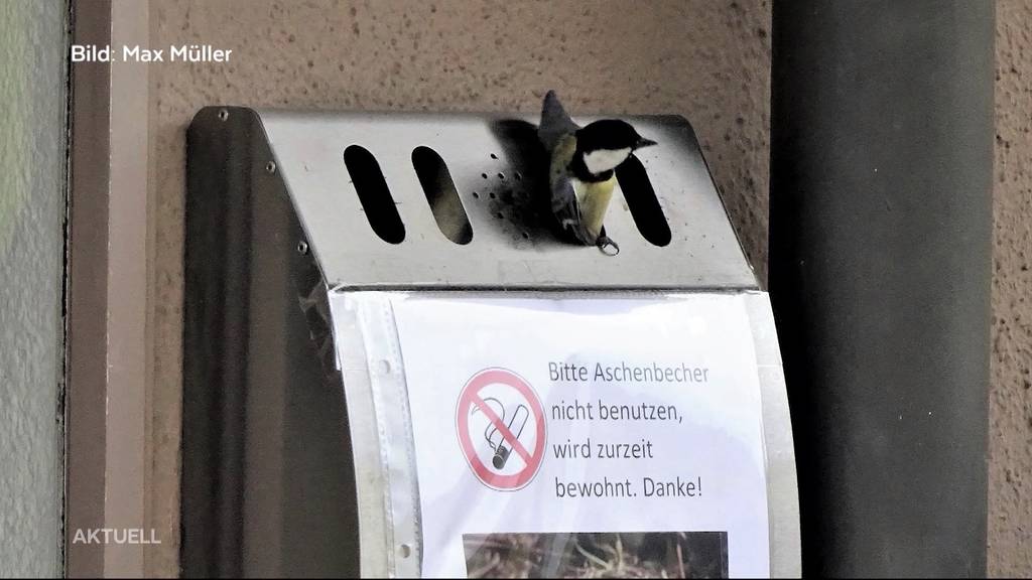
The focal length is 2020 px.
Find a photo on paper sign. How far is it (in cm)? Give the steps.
Position in the image: (597, 554)
Opposite edges: (467, 556), (727, 554)
Size in pixels = √((727 - 467)² + (556 - 554)²) = 260 px
True size ≈ 11.3 cm
Distance = focal length × true size / size in pixels = 2020 × 11.3 / 260 = 87.8 cm
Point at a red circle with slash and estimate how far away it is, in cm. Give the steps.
Position in the image: (502, 427)
Opposite edges: (486, 369), (514, 490)
Size in pixels = √((514 - 486)² + (490 - 369)²) = 124 px
True size ≈ 5.4 cm
Distance = focal length × true size / size in pixels = 2020 × 5.4 / 124 = 88.0 cm
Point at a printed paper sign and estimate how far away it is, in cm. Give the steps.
Position in the image: (588, 437)
Opposite edges: (411, 409), (764, 464)
Size in pixels = √((764 - 411)² + (464 - 409)²) = 357 px
True size ≈ 15.7 cm
Distance = focal length × true size / size in pixels = 2020 × 15.7 / 357 = 88.8 cm
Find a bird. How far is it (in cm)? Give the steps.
Position in the image: (584, 169)
Opposite edges: (554, 91), (592, 244)
Size in pixels = √((592 - 554)² + (244 - 91)²) = 158 px
True size ≈ 7.2 cm
Distance = focal length × true size / size in pixels = 2020 × 7.2 / 158 = 92.1 cm
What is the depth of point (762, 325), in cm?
93.1
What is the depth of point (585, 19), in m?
1.008
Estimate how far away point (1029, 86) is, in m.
1.053
